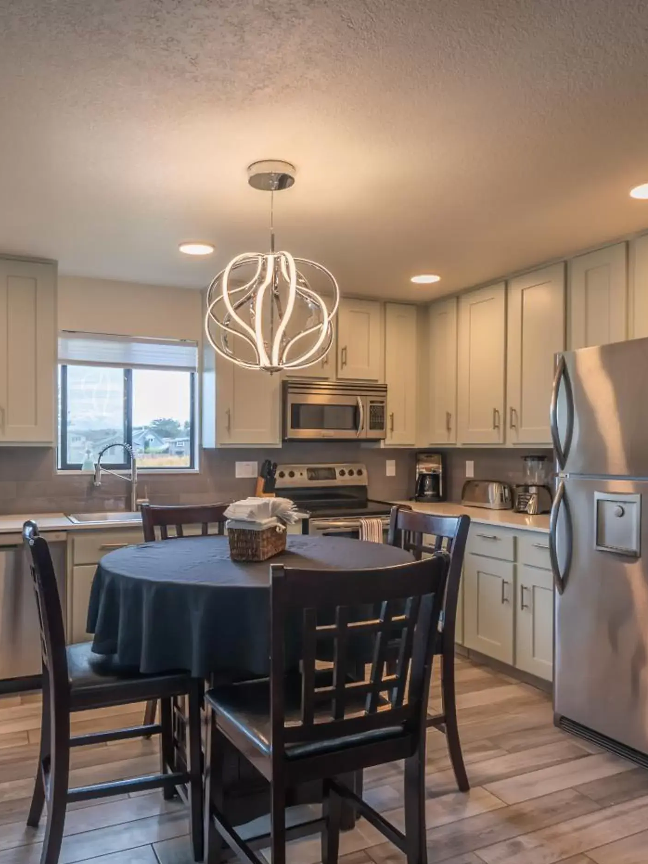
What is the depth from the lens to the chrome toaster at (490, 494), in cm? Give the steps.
Edges: (461, 492), (513, 496)
True size parallel to the image plane ~ 33.4 cm
Size in pixels = sqrt((513 - 461)**2 + (496 - 492)**2) = 52 px
Focal length ~ 690 px
Distance from the camera = focal length * true size / size in pixels = 690 * 33.4 / 52 = 443.2 cm
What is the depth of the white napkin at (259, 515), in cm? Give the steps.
Edges: (224, 515), (304, 515)
True size parallel to the image plane ~ 27.2 cm
Size in pixels = 304 - 224 = 80 px
Distance from the camera = focal length * true size / size in pixels = 690 * 27.2 / 80 = 234.6 cm
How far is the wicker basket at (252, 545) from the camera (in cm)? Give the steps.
Edges: (228, 545), (286, 541)
True size parallel to the image plane ~ 19.8 cm
Size in pixels = sqrt((286 - 228)**2 + (545 - 541)**2) = 58 px
Distance from the camera = focal length * true size / size in pixels = 690 * 19.8 / 58 = 235.6 cm
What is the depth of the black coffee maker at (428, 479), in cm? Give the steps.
Edges: (429, 452), (428, 501)
True size parallel to the image plane ~ 35.5 cm
Size in pixels = sqrt((429 - 428)**2 + (501 - 452)**2) = 49 px
Distance from the camera = focal length * true size / size in pixels = 690 * 35.5 / 49 = 499.9 cm
